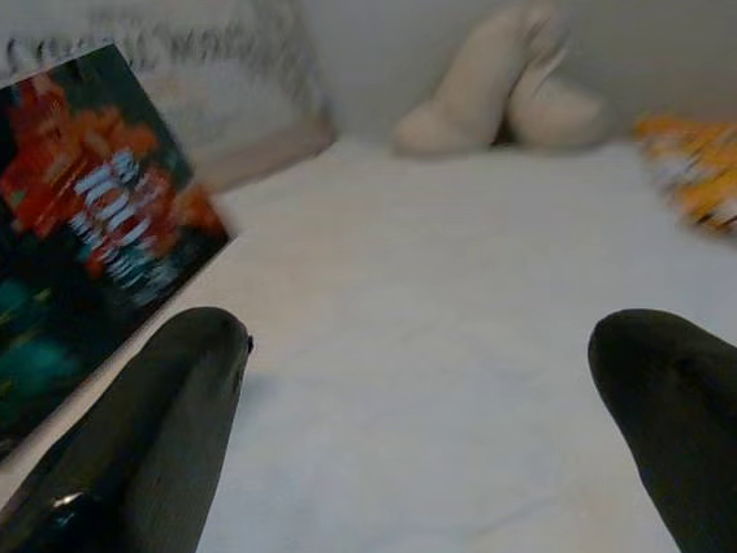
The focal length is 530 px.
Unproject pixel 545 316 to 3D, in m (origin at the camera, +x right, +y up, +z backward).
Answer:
(0.171, -0.039, -0.503)

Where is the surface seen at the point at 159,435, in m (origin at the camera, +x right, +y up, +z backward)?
(-0.026, -0.020, -0.066)

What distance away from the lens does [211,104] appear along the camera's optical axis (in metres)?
1.053

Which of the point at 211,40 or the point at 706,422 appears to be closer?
the point at 706,422

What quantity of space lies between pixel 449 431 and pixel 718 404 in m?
0.319

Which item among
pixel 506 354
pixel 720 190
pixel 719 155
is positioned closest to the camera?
pixel 506 354

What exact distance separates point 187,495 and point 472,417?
0.333 metres

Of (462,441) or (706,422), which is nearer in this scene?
(706,422)

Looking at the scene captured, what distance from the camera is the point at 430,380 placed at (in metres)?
0.429

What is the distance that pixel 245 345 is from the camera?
0.343 feet

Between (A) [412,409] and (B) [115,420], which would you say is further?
(A) [412,409]

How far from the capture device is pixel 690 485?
75mm

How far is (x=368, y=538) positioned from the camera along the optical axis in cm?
30.5

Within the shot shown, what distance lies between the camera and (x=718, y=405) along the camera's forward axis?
0.068 meters

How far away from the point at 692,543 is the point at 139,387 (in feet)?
0.273

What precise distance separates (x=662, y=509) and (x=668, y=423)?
0.017 meters

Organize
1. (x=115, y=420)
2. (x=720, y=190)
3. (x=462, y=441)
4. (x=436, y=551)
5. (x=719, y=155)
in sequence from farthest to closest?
1. (x=719, y=155)
2. (x=720, y=190)
3. (x=462, y=441)
4. (x=436, y=551)
5. (x=115, y=420)

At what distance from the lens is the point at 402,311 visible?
543 mm

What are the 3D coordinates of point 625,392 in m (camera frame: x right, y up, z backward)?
(0.045, -0.020, -0.091)

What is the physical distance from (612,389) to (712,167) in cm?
93.9

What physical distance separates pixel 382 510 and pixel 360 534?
0.064 feet

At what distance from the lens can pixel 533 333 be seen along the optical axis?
1.568ft

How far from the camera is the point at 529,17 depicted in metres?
1.051
